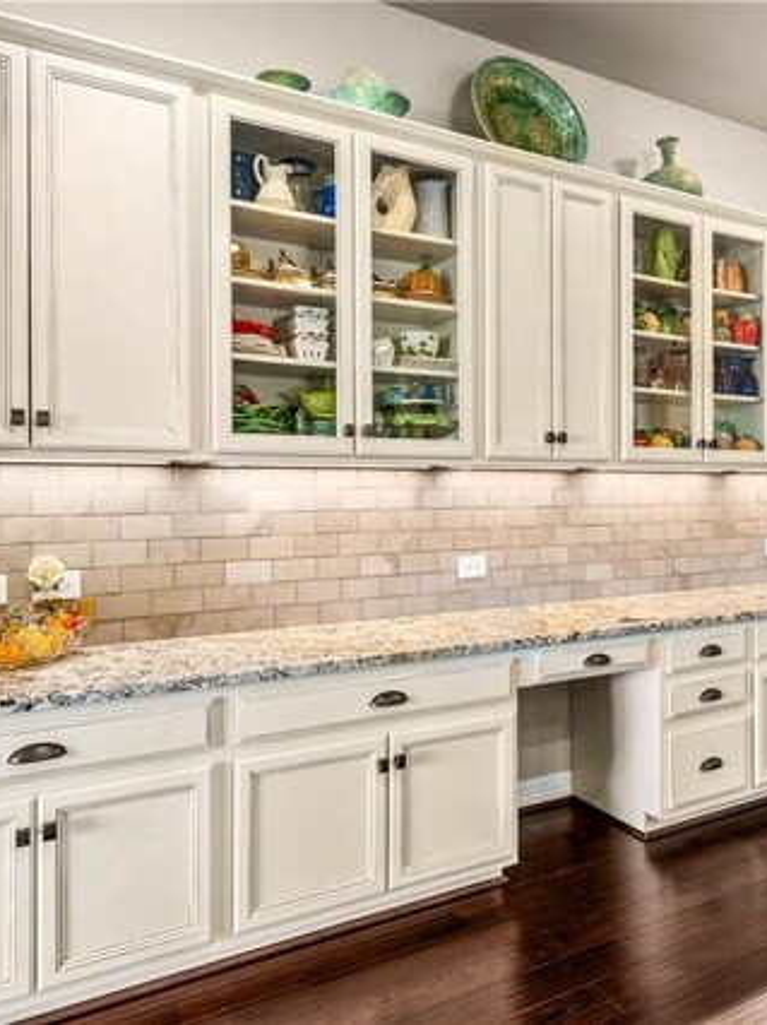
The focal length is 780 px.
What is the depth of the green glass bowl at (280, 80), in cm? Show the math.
Edges: (257, 73), (311, 87)
Real size ≈ 18.4 cm
Size in pixels = √((311 - 257)² + (87 - 73)²) = 56 px
Depth = focal length · real size / size in pixels = 780 · 18.4 / 56 = 256.3 cm
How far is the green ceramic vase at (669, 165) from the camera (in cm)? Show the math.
Edges: (642, 178), (703, 194)
Real size ≈ 27.9 cm
Size in pixels = √((703 - 642)² + (194 - 178)²) = 63 px
Depth = focal length · real size / size in pixels = 780 · 27.9 / 63 = 345.4 cm
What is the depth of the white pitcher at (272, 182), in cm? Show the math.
Edges: (264, 153), (264, 205)
Real size ≈ 16.6 cm
Size in pixels = 205 - 153 = 52 px
Depth = focal length · real size / size in pixels = 780 · 16.6 / 52 = 249.0 cm
